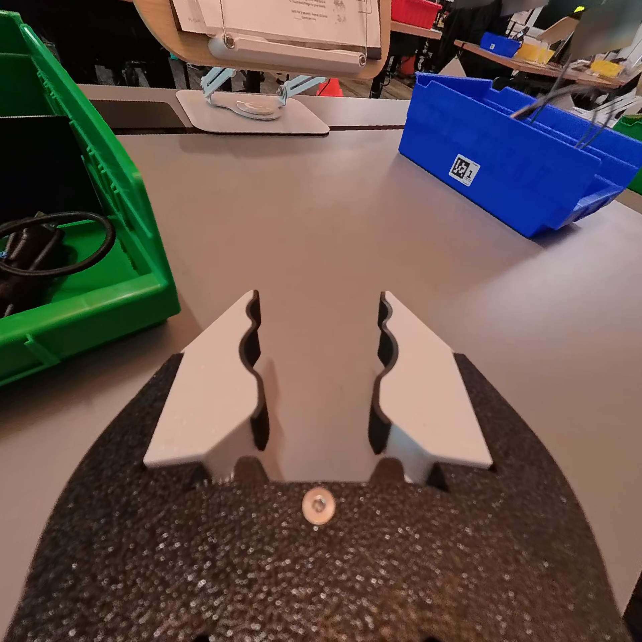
Distance from the surface at column 567, row 599 to the surface at column 271, row 126? A rough figure will do.
Approximately 0.54 m
Say how far the surface at column 640, row 536 is from the surface at column 550, row 111. A rough figure will do.
Approximately 0.58 m
In this picture, how far from the camera is the surface at column 567, row 599? A rough figure will do.
Approximately 0.04 m
Estimate the real-world distance between the surface at column 21, row 424 and the surface at column 508, row 309. A rough figure will do.
Approximately 0.37 m
How far into the scene is the surface at column 508, row 309, counting from the camera? A rough figure will do.
Approximately 0.27 m
